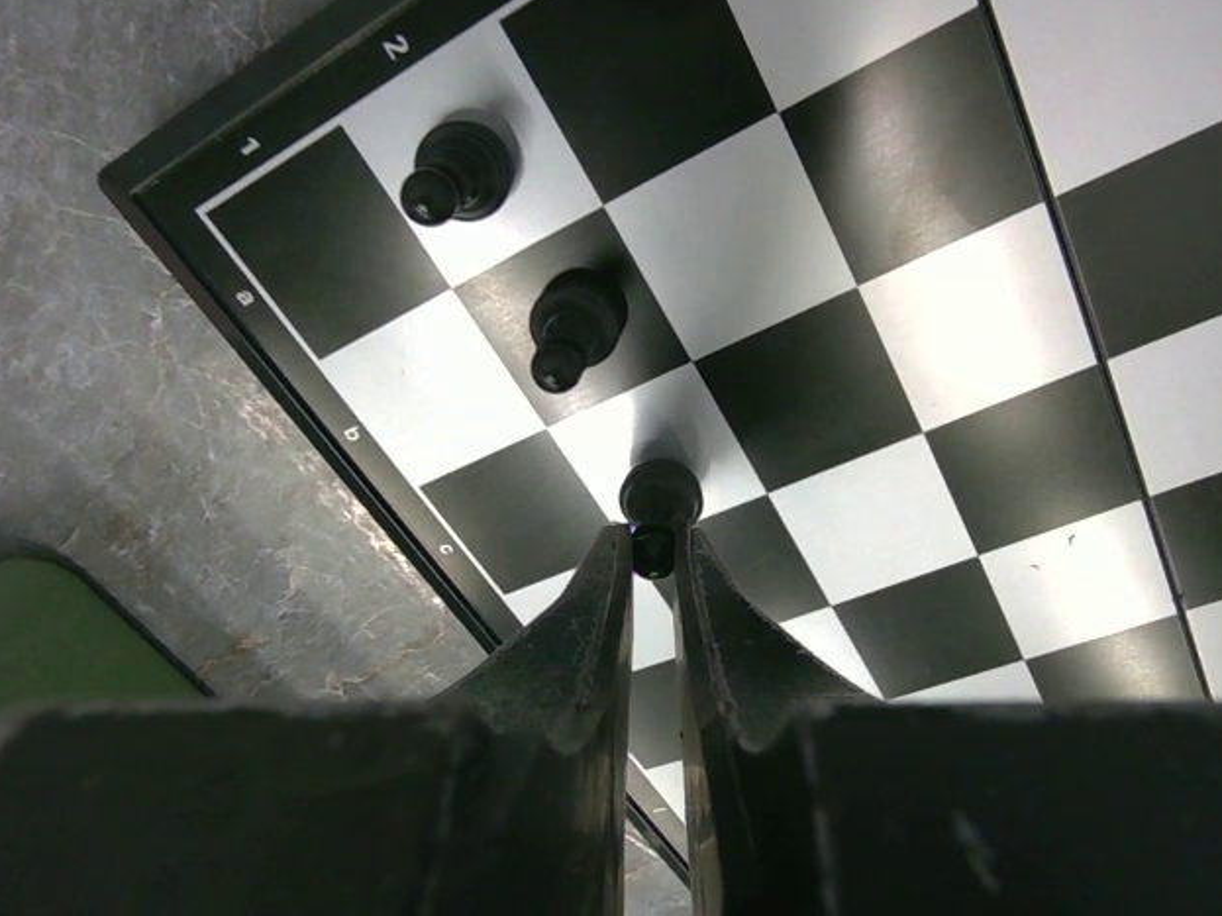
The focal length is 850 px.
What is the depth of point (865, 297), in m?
0.14
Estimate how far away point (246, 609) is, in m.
0.22
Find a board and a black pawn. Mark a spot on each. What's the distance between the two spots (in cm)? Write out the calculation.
Board: pixel (1040, 234), depth ≈ 13.6 cm
Black pawn: pixel (579, 312), depth ≈ 14.2 cm
Gap in the image plane ≈ 7.6 cm
Depth gap = 14.2 - 13.6 = 0.6 cm
Total distance = sqrt(gap in the image plane^2 + depth gap^2) = sqrt(7.6^2 + 0.6^2) = 7.6 cm
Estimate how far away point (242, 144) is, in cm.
14.0
